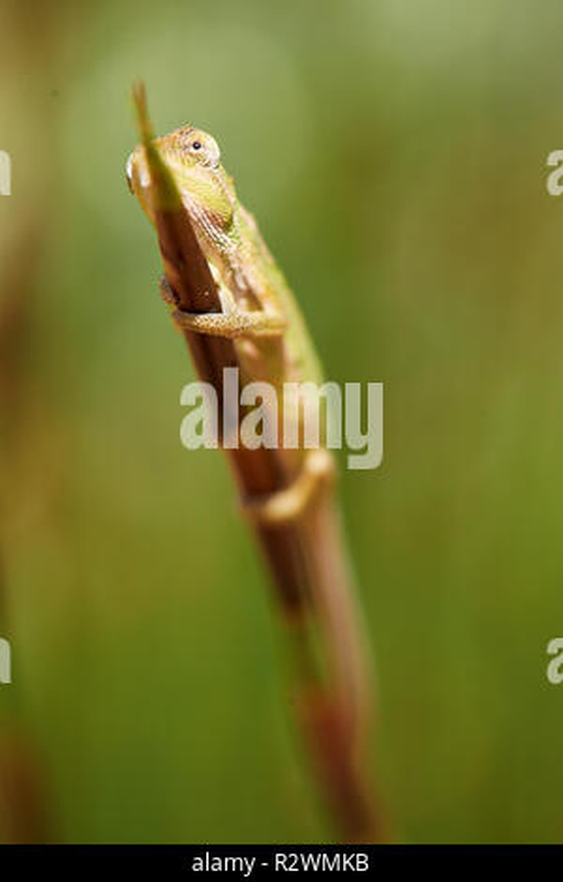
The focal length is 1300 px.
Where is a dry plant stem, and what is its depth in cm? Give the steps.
Location: (288, 552)
Endpoints: (141, 91), (378, 839)
Size in the image = sqrt((378 - 141)**2 + (839 - 91)**2) = 785 px
Physical size ~ 6.5 cm
Depth = focal length * physical size / size in the image = 1300 * 6.5 / 785 = 10.8 cm
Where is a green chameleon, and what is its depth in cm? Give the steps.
Location: (241, 299)
Endpoints: (177, 130), (316, 494)
Size in the image = sqrt((316 - 177)**2 + (494 - 130)**2) = 390 px
Physical size ~ 3.2 cm
Depth = focal length * physical size / size in the image = 1300 * 3.2 / 390 = 10.7 cm
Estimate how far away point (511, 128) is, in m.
0.144
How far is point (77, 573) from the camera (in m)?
0.135
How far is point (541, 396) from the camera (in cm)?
13.5
